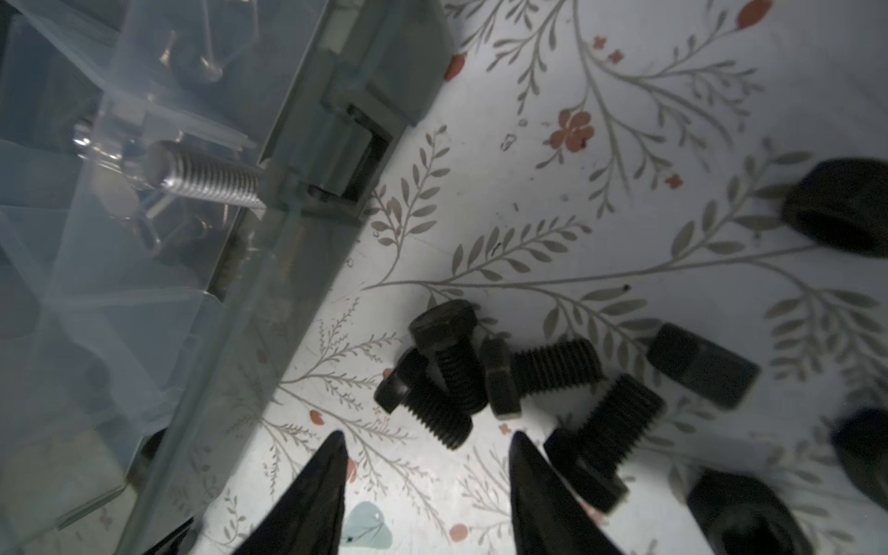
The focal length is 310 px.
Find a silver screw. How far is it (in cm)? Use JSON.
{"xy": [183, 172], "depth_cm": 9.6}
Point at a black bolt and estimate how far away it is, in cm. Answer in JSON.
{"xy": [408, 388], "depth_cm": 10.3}
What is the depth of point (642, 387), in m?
0.09
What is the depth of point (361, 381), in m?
0.13
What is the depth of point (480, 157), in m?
0.11
